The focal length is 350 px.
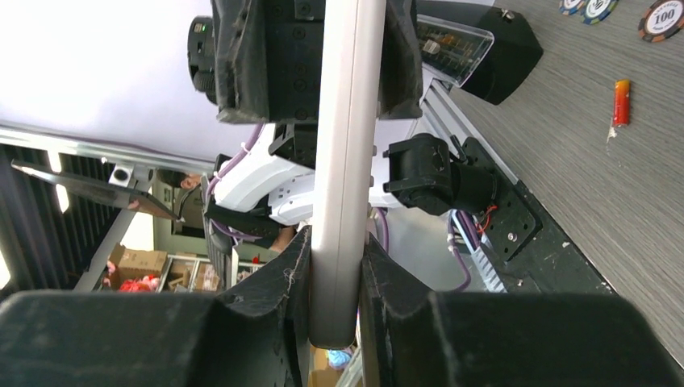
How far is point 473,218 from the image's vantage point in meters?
0.491

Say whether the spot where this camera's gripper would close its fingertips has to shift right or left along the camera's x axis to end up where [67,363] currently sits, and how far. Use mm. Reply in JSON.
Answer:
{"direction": "left", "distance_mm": 21}

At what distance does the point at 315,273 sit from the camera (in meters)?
0.112

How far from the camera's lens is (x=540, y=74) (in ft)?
1.400

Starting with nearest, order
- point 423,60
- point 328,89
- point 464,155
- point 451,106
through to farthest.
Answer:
point 328,89 < point 423,60 < point 464,155 < point 451,106

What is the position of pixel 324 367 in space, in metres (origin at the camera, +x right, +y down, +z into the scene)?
(-0.150, 1.334, 2.684)

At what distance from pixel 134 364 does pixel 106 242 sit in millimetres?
4966

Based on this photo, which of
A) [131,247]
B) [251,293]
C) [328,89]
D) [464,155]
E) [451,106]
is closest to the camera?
[251,293]

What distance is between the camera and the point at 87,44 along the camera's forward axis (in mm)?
593

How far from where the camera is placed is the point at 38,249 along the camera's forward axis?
304.5 centimetres

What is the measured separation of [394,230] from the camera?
76.8 cm

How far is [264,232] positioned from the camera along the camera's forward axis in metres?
0.521

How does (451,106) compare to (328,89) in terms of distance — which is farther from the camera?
(451,106)

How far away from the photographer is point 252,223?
50.2cm

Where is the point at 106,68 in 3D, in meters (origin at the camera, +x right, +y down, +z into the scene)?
(-0.427, -0.227, 0.621)

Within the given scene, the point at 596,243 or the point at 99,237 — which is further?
the point at 99,237

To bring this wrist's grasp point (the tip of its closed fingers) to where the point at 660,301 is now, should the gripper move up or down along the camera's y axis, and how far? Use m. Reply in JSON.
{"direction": "down", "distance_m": 0.066}

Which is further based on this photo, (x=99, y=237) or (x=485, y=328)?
(x=99, y=237)

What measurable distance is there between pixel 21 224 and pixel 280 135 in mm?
3551

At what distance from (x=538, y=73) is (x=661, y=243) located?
244 mm

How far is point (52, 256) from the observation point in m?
3.270

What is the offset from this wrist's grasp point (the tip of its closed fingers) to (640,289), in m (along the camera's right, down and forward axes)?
(0.246, 0.061, 0.133)

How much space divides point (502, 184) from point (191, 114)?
0.582m

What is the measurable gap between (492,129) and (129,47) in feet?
2.030

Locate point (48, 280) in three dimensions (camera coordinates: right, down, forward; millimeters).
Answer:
(-2775, 811, 3243)

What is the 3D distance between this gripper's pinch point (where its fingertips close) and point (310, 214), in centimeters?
35.1

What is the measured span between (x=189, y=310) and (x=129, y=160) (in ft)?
2.633
